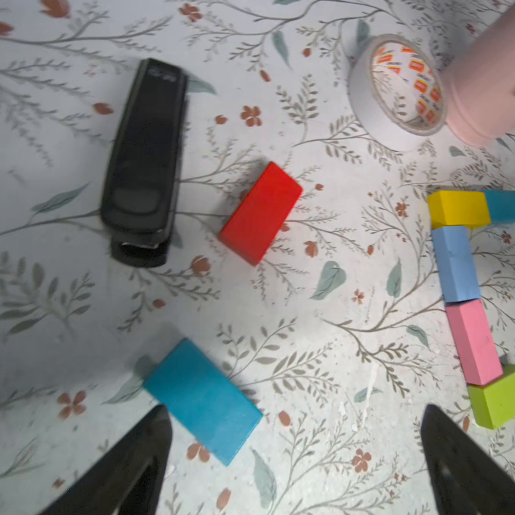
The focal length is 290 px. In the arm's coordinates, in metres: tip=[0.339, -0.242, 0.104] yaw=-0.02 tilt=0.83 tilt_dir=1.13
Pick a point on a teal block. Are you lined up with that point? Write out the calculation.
Teal block: pixel (207, 403)
Going straight down, the gripper lands at: (240, 388)
Gap right in the image: about -0.017 m
Gap up in the image: about -0.006 m
Image right, in the arm's axes = (cos(yaw), sin(yaw)) = (cos(-0.02), sin(-0.02)) = (1.000, -0.020)
Image up, in the arm's axes = (-sin(yaw), cos(yaw)) = (0.020, 1.000)
Move = gap right * image right + gap up * image up = -0.017 * (1.000, -0.020) + (-0.006) * (0.020, 1.000) = (-0.017, -0.006) m
Goal = tip + move = (0.339, -0.242) + (-0.017, -0.006) = (0.322, -0.248) m
Distance to move = sqrt((-0.017)^2 + (-0.006)^2) = 0.018 m
Lined up (within 0.02 m)? 0.018 < 0.02, so yes
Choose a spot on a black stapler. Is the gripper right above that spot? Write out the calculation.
Black stapler: pixel (144, 165)
Going straight down, the gripper lands at: (240, 388)
Gap right in the image: about -0.057 m
Gap up in the image: about 0.096 m
Image right, in the arm's axes = (cos(yaw), sin(yaw)) = (cos(-0.02), sin(-0.02)) = (1.000, -0.020)
Image up, in the arm's axes = (-sin(yaw), cos(yaw)) = (0.020, 1.000)
Move = gap right * image right + gap up * image up = -0.057 * (1.000, -0.020) + 0.096 * (0.020, 1.000) = (-0.055, 0.097) m
Goal = tip + move = (0.339, -0.242) + (-0.055, 0.097) = (0.284, -0.145) m
Distance to move = sqrt((-0.055)^2 + 0.097^2) = 0.112 m
Lined up (within 0.02 m)? 0.112 >= 0.02, so no
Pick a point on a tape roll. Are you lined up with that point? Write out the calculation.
Tape roll: pixel (395, 86)
Going straight down, the gripper lands at: (240, 388)
Gap right in the image: about 0.141 m
Gap up in the image: about 0.246 m
Image right, in the arm's axes = (cos(yaw), sin(yaw)) = (cos(-0.02), sin(-0.02)) = (1.000, -0.020)
Image up, in the arm's axes = (-sin(yaw), cos(yaw)) = (0.020, 1.000)
Move = gap right * image right + gap up * image up = 0.141 * (1.000, -0.020) + 0.246 * (0.020, 1.000) = (0.146, 0.243) m
Goal = tip + move = (0.339, -0.242) + (0.146, 0.243) = (0.485, 0.001) m
Distance to move = sqrt(0.146^2 + 0.243^2) = 0.283 m
Lined up (within 0.02 m)? 0.283 >= 0.02, so no
